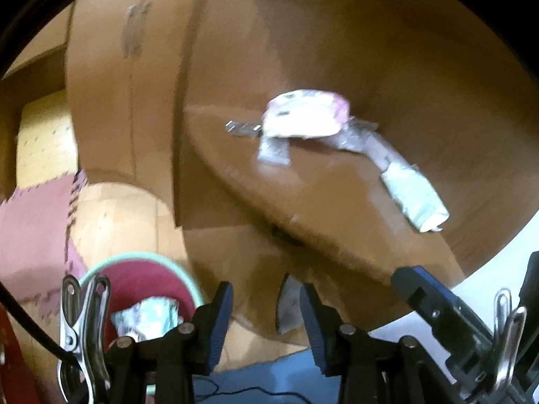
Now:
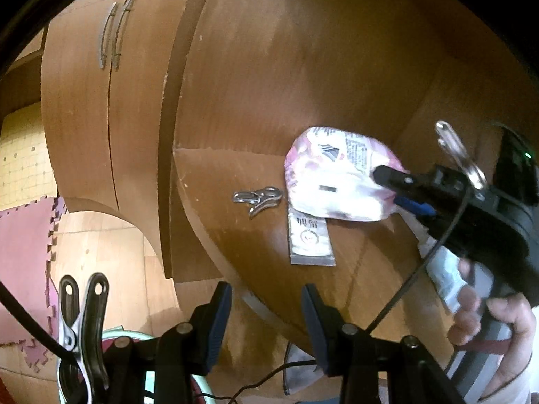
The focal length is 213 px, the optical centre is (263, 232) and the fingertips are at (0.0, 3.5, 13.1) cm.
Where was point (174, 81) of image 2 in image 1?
[185, 63]
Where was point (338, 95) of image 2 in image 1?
[305, 67]
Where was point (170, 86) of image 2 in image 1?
[182, 66]
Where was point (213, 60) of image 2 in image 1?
[211, 48]
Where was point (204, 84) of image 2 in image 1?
[205, 64]
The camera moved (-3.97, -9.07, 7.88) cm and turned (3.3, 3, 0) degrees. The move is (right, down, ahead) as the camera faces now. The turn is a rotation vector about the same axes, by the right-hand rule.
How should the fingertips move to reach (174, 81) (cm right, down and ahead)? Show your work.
Match in image 1: (185, 63)
Lens distortion: too large to triangulate
Estimated depth ≈ 15.9 cm
Right of the camera ≈ -8.9 cm
Down from the camera ≈ -15.0 cm
From the fingertips = (right, down, depth) − fingertips = (-8.9, -15.0, 15.9) − (0.0, 3.5, 13.1) = (-8.9, -18.5, 2.8) cm
Between the fingers? no
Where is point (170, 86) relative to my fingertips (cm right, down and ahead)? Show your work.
Match in image 1: (182, 66)
Lens distortion: too large to triangulate
Estimated depth ≈ 16.2 cm
Right of the camera ≈ -9.4 cm
Down from the camera ≈ -14.7 cm
From the fingertips = (right, down, depth) − fingertips = (-9.4, -14.7, 16.2) − (0.0, 3.5, 13.1) = (-9.4, -18.2, 3.1) cm
Between the fingers? no
